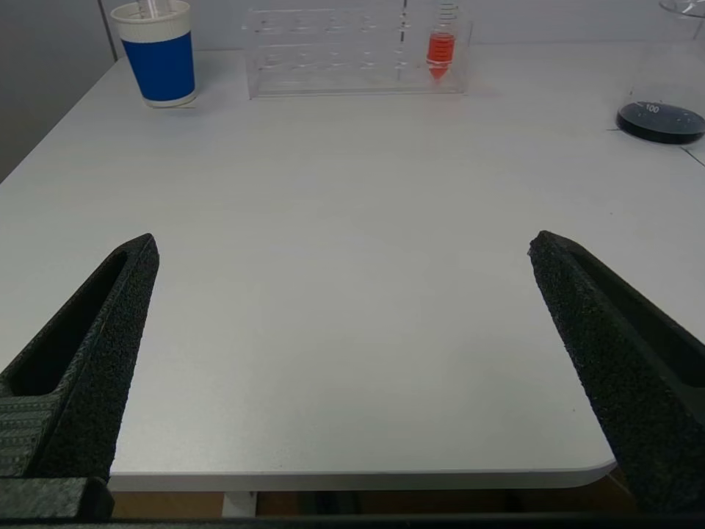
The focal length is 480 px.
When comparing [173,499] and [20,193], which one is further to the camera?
[20,193]

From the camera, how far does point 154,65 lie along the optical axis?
1.514 feet

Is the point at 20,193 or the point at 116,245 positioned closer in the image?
the point at 116,245

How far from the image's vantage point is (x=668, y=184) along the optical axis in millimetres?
392

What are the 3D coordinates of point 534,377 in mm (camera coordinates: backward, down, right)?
(-250, 57, 92)

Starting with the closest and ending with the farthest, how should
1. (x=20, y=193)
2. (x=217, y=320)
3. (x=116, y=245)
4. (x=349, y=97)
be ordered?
(x=217, y=320)
(x=116, y=245)
(x=20, y=193)
(x=349, y=97)

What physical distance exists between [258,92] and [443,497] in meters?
0.451

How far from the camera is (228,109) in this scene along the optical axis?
1.621 ft

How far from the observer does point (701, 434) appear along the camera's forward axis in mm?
71

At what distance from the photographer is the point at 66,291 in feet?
0.950

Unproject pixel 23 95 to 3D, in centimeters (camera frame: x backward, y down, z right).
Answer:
(-71.6, -27.3, -53.3)

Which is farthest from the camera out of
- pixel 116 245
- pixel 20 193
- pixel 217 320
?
pixel 20 193

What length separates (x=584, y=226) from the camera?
13.70 inches

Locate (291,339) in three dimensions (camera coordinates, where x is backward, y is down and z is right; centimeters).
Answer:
(-26.4, 4.2, -3.5)

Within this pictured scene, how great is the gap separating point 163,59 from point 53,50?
34.3 centimetres

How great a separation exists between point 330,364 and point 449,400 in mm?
62

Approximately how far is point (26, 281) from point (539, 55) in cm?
63.6

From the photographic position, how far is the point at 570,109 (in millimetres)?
500

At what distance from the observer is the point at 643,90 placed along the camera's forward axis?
44.2 cm

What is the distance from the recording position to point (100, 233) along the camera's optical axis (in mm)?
333

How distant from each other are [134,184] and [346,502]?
0.301 m

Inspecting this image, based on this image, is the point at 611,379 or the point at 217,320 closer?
the point at 611,379

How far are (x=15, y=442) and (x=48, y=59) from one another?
2.652 ft
